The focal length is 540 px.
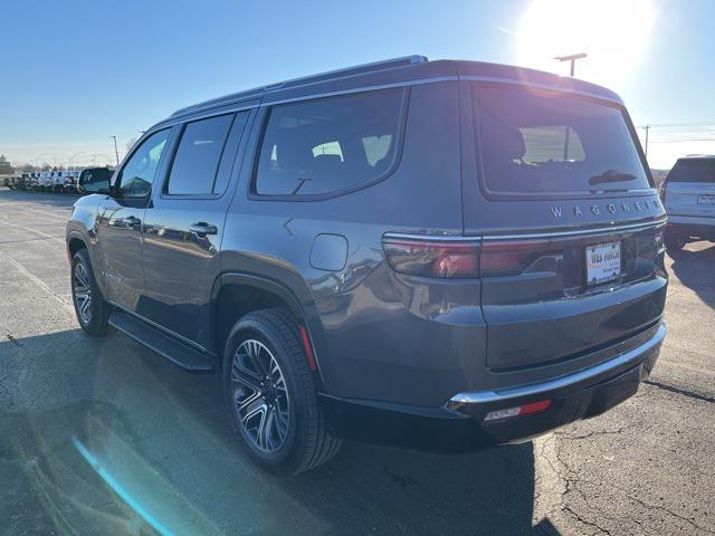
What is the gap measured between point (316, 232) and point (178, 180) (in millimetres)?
1729

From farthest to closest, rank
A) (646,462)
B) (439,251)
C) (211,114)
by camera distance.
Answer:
(211,114)
(646,462)
(439,251)

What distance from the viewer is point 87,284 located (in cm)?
534

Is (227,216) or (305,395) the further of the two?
(227,216)

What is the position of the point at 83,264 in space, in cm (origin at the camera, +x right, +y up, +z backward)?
(-269, 4, -534)

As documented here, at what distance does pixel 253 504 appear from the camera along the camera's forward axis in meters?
2.75

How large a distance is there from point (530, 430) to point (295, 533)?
3.86 ft

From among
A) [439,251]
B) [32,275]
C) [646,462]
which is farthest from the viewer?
[32,275]

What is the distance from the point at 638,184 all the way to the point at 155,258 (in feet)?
10.2

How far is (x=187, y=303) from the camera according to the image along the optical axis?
359 centimetres

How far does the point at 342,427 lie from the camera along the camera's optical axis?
2510mm

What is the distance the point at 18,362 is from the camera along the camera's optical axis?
186 inches

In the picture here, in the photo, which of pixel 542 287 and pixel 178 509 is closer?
pixel 542 287

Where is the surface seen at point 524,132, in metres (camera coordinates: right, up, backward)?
(0.76, 0.62, -2.48)

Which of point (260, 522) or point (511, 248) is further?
point (260, 522)

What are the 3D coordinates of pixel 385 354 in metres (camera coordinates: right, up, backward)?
(0.12, -0.36, -2.26)

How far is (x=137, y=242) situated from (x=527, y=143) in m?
2.93

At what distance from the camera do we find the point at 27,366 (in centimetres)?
460

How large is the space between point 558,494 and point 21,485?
9.29 ft

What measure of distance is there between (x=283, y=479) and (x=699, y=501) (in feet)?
7.02

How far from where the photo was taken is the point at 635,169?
2.99 meters

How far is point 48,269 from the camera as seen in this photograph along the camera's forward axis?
9219 mm

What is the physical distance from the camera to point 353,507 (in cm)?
272
